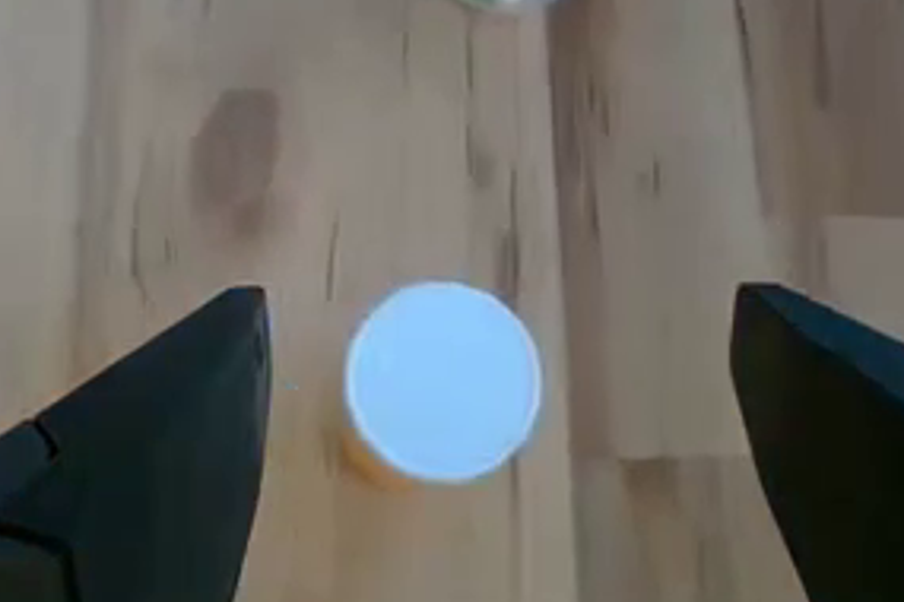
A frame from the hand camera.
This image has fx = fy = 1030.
How wide must the gripper open to fit around the cap at (445, 359)? Use centimeters. Tell me briefly.

The cap at (445, 359) is roughly 2.6 cm across.

